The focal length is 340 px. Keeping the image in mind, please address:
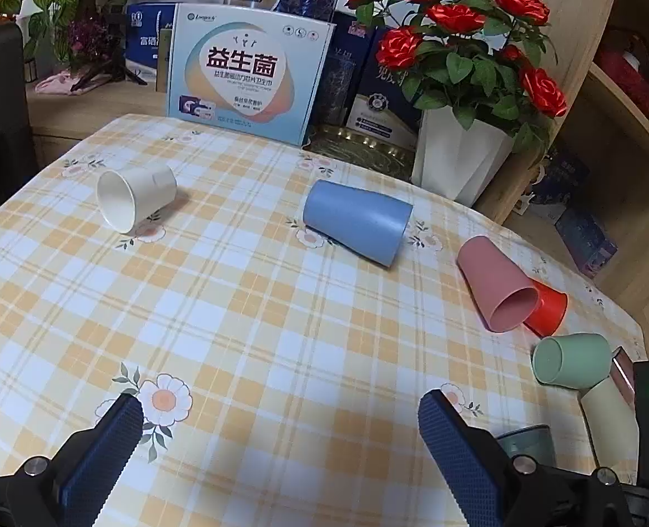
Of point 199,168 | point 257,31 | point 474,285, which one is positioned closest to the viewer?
point 474,285

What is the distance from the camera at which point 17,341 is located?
7.18 inches

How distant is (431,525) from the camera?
189 mm

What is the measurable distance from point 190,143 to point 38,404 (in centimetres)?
40.6

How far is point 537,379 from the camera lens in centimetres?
33.0

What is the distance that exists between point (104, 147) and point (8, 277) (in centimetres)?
26.2

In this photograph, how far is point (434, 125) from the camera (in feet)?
1.602

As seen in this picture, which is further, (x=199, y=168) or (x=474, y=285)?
(x=199, y=168)

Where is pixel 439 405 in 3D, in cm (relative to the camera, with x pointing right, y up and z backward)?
(3.8, -4.4, -9.9)

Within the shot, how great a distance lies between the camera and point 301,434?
0.711ft

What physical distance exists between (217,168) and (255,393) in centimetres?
30.8

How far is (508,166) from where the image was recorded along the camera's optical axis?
50.4 cm

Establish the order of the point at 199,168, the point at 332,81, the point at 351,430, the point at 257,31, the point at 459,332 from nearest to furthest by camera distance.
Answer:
the point at 351,430
the point at 459,332
the point at 199,168
the point at 257,31
the point at 332,81

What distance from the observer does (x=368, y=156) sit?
0.657 m

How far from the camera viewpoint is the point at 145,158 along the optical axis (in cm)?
40.2

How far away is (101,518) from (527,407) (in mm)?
391

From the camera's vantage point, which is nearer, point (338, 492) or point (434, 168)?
point (338, 492)

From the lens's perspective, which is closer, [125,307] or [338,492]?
[338,492]

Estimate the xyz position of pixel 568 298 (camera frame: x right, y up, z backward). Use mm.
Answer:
(446, -49, -501)

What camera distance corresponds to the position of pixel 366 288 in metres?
0.343

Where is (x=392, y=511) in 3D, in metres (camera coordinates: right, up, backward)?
(0.054, -0.171, -0.192)

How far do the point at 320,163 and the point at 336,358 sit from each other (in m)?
0.334

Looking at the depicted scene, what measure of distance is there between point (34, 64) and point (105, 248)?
96.8 cm
